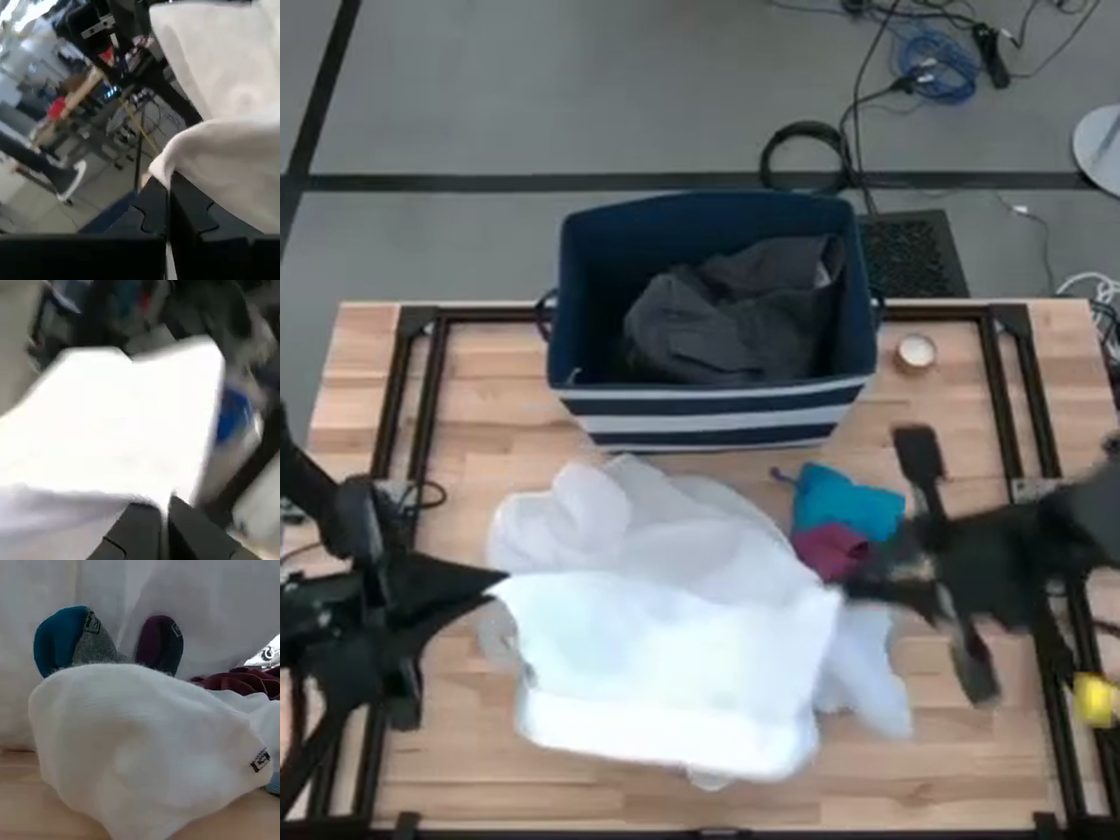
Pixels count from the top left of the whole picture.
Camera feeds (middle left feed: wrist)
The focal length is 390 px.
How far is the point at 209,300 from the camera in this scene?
366 mm

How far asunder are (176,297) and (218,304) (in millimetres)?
41

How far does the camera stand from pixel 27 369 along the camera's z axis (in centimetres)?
277.0

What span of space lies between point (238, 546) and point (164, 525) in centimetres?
2.0

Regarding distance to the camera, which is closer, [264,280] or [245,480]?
[264,280]

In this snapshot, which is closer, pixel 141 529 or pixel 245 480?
pixel 141 529

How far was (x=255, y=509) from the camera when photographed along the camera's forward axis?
1975 mm

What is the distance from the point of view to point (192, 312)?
0.370 metres

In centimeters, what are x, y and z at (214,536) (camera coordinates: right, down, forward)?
(1.5, 2.4, 7.7)

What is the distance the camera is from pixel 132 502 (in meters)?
0.101

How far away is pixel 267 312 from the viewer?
377 mm

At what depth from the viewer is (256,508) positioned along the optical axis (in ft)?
6.472

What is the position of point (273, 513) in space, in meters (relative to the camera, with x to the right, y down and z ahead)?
(0.674, 0.473, 1.946)

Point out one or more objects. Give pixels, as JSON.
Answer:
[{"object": "garment", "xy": [158, 491]}]

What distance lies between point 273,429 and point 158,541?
58.2 centimetres

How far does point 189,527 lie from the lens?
0.082 m

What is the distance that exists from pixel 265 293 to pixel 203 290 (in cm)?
5.7
